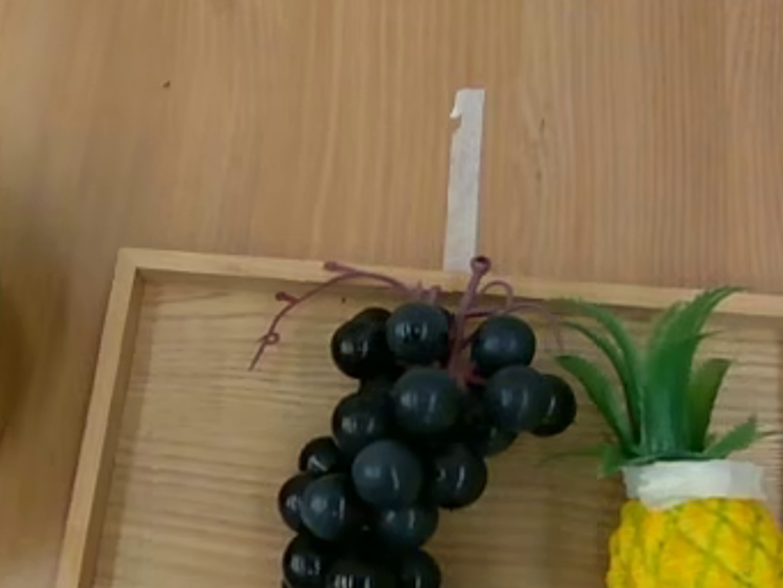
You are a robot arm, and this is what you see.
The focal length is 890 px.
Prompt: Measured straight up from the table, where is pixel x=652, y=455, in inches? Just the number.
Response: 2.4

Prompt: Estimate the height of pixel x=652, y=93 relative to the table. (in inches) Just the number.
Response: 0.0

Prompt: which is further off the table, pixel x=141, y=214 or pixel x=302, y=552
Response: pixel x=302, y=552

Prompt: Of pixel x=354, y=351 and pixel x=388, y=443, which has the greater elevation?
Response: pixel x=388, y=443

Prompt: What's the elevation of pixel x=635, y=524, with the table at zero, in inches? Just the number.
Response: 2.0

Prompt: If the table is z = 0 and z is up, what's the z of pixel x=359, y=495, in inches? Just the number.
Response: 2.6

